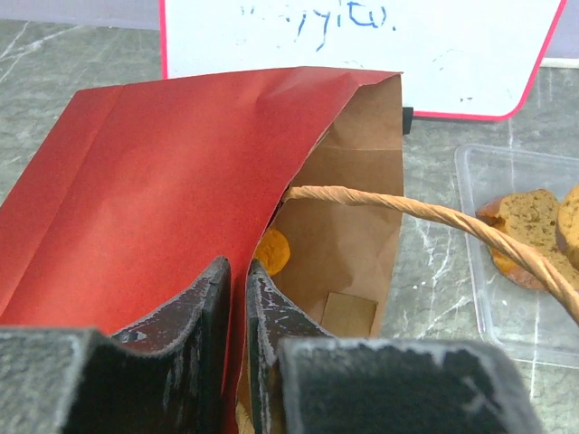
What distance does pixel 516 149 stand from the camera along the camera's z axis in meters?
0.509

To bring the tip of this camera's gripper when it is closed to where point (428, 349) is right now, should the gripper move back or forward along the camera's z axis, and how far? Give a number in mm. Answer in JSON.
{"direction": "back", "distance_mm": 113}

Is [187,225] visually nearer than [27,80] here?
Yes

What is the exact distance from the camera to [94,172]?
0.218 m

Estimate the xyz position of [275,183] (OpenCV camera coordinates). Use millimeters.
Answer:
(-6, -13, 161)

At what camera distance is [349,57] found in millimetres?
431

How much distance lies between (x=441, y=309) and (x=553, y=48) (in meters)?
0.440

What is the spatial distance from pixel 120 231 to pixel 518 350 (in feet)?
1.269

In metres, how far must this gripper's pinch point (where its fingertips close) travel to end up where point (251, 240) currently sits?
0.011

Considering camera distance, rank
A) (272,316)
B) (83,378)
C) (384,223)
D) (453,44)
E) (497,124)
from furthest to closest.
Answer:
(497,124)
(453,44)
(384,223)
(272,316)
(83,378)

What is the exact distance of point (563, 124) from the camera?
1.796 ft

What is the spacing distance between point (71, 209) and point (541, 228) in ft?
1.425

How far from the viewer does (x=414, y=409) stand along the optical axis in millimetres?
32

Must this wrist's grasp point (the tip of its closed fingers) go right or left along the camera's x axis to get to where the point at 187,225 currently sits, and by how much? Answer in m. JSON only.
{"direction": "left", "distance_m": 0.025}

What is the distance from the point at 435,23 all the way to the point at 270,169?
0.356 meters

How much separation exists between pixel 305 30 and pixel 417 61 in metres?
0.130

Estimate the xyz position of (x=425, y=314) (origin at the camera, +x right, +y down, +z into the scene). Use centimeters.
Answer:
(13.2, 9.5, 39.3)

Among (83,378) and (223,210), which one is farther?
(223,210)

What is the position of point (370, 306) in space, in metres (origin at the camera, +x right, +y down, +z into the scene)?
(0.062, 0.070, 0.311)

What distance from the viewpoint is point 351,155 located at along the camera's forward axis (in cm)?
24.3

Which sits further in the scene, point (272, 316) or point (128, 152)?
point (128, 152)

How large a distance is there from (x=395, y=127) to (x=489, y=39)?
11.60 inches

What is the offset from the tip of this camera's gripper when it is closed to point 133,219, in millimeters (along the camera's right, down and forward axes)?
(-56, -17, 37)

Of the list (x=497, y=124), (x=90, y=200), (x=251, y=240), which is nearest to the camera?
(x=251, y=240)

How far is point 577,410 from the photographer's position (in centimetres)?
37.8

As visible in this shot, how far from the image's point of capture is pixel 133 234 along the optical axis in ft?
0.592

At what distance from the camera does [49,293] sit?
0.183 meters
